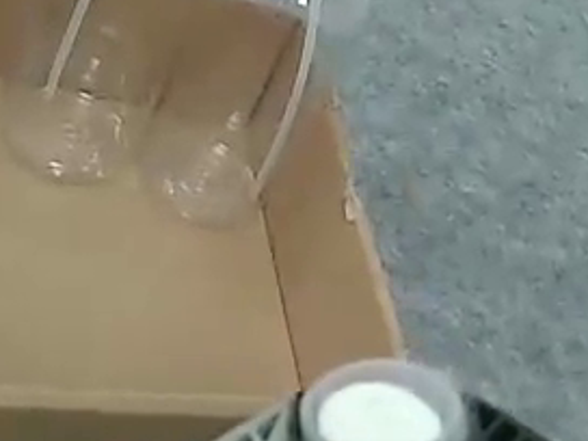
The point at <483, 176> vs the point at <18, 57>, which is nearer the lens?
Answer:
The point at <18, 57>
Please give distance of the point at <18, 57> from the point at <286, 329>.
Answer:
11.9 centimeters
In this picture, how far from the camera is the point at <119, 78>?
Answer:
33.4 centimeters
Range to the point at <426, 340>?
Answer:
33.4 centimeters
What is the distance between the camera and the point at <286, 329>?
Answer:
31.0 centimeters
Roughly how far is the point at <483, 176> from the point at <573, 409> in the actual scene?
Answer:
11.2 centimeters
Now find how far the point at <199, 65> is from the point at <426, 340>.
Answer:
11.9 centimeters
